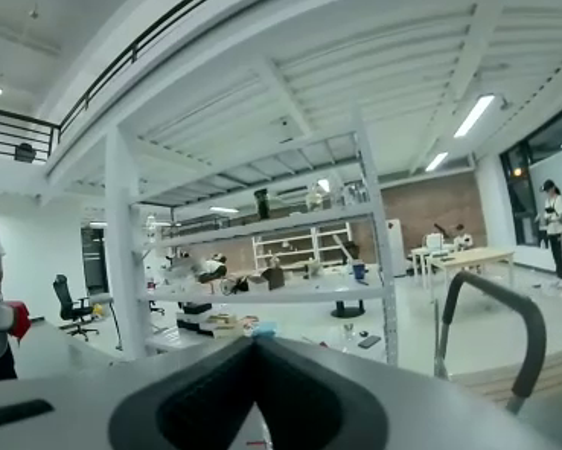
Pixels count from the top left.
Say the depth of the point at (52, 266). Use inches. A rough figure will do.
I'd estimate 135 in.
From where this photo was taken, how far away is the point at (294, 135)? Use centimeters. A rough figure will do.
The depth is 326 cm.
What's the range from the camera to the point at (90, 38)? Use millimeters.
Its depth is about 2549 mm.
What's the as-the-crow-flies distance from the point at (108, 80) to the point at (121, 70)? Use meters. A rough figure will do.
Roughly 0.27 m in a straight line.
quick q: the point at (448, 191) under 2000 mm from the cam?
No
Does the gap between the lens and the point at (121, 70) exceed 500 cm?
No
